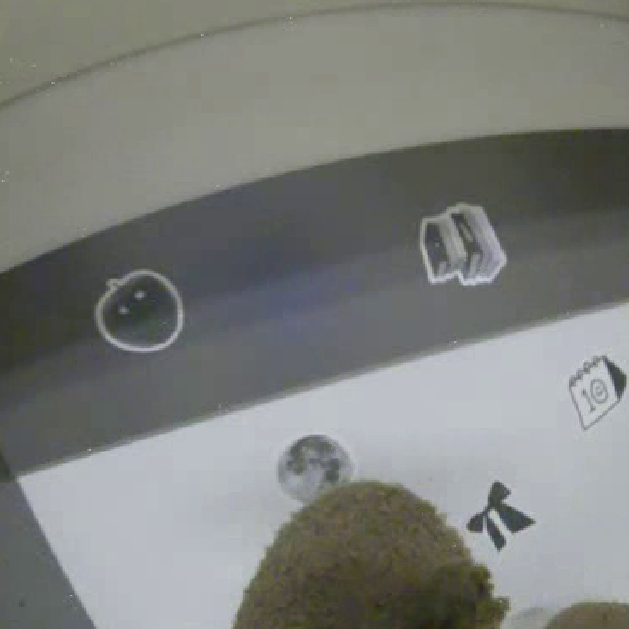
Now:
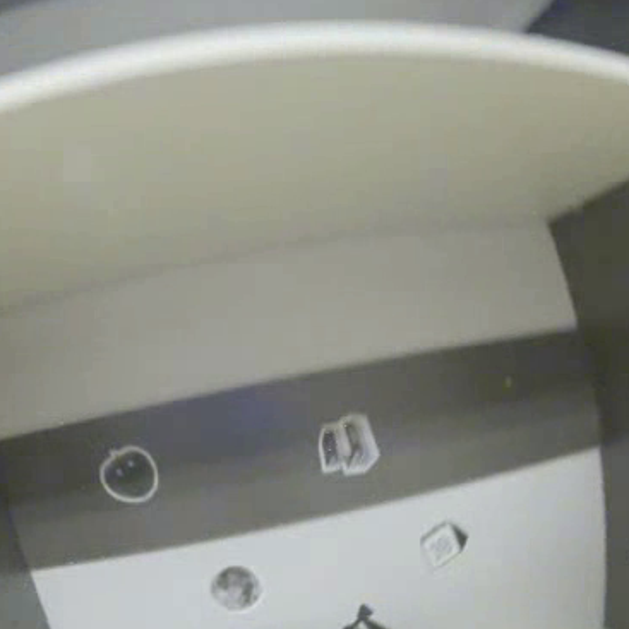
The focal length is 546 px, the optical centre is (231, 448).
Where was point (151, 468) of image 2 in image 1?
[172, 299]
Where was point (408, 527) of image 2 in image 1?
[551, 365]
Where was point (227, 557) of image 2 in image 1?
[298, 424]
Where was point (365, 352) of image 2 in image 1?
[465, 118]
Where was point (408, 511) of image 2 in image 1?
[550, 343]
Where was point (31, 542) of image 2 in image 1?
[12, 434]
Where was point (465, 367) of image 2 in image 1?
[595, 150]
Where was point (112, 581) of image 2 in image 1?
[135, 477]
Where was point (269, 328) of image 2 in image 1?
[322, 87]
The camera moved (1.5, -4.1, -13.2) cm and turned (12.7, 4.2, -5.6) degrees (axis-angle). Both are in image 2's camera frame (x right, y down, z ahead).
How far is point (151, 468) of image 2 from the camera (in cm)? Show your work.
In image 1: (172, 299)
Lens distortion: too large to triangulate
Depth by eye ≈ 36.3 cm
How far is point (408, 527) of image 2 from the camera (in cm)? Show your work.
In image 1: (551, 365)
Lens distortion: too large to triangulate
Depth by eye ≈ 37.1 cm
